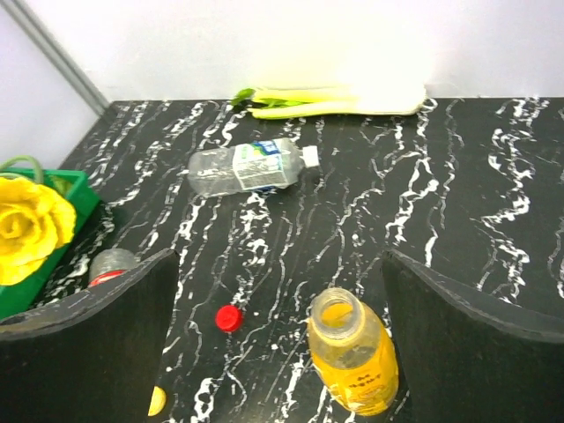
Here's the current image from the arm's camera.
To make the centring error on the yellow cap near (159, 397) worse, should the camera be rotated left or right?
Right
If a vertical line swept across the image from left to right, which would it hit last: the bottle near (263, 165) or the yellow cap near (159, 397)?
The bottle
If objects in the photo were listed from top to bottom, which of the yellow cap near (159, 397) or the bottle near (263, 165) would come later?
The yellow cap
